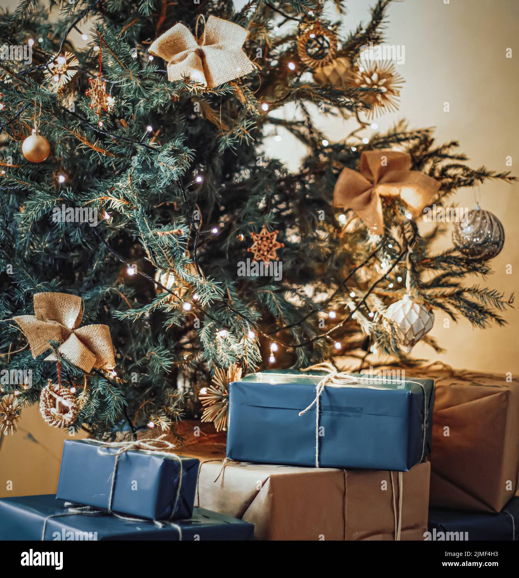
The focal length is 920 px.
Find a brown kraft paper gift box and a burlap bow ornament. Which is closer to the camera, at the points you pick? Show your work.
Brown kraft paper gift box: at (314, 499), depth ≈ 120.6 cm
Burlap bow ornament: at (383, 185), depth ≈ 142.8 cm
Compare the depths: 120.6 < 142.8
Closer: brown kraft paper gift box
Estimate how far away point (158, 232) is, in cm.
124.7
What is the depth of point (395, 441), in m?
1.200
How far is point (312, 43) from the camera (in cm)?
144.6
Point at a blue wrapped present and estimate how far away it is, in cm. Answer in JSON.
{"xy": [336, 425], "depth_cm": 122.6}
